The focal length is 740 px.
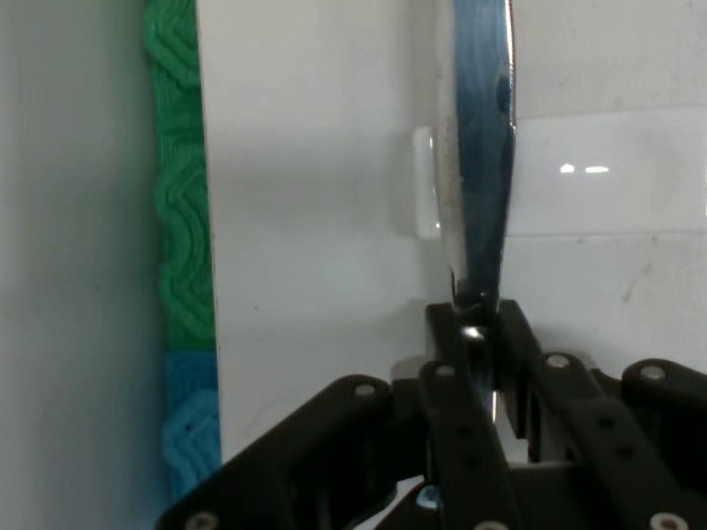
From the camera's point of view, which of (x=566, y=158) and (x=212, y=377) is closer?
(x=566, y=158)

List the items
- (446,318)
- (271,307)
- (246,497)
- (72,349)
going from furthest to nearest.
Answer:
(72,349) > (271,307) > (446,318) > (246,497)

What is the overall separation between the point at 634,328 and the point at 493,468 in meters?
0.111

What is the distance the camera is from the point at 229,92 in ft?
0.747

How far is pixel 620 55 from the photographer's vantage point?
0.198 metres

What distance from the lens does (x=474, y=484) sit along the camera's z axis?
0.106 metres

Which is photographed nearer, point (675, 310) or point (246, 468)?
point (246, 468)

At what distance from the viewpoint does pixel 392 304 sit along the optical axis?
8.75 inches

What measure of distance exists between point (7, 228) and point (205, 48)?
0.197m

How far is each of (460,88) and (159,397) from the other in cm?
39.5

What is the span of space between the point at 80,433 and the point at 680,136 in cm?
36.0

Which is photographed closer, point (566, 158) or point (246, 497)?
point (246, 497)

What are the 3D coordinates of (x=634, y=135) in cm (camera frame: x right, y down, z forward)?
(7.2, -3.3, 19.1)

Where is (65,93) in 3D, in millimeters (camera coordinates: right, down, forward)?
(-159, -95, 414)

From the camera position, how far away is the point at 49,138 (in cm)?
40.2

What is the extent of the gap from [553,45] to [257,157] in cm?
9.1

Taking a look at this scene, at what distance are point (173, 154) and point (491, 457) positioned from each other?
415 mm

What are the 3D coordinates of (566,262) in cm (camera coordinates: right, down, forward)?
(5.9, -0.1, 20.6)

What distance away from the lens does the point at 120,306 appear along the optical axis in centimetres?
46.3

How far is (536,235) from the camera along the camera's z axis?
0.658ft

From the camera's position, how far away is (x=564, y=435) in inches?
4.85

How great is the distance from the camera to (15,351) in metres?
0.377

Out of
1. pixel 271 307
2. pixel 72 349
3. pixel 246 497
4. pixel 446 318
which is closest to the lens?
pixel 246 497
